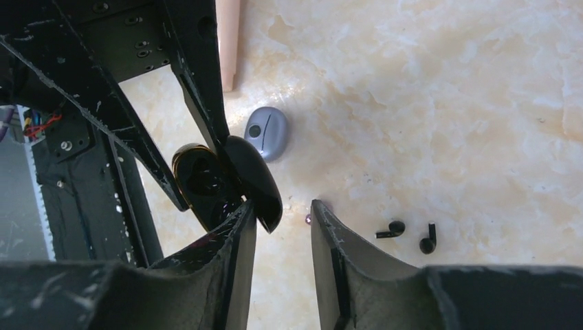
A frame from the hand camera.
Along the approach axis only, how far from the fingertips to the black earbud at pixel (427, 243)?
approximately 50 mm
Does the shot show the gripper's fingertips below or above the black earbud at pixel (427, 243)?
above
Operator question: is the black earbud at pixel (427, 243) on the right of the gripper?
yep
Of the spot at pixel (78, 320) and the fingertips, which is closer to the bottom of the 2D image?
the spot at pixel (78, 320)
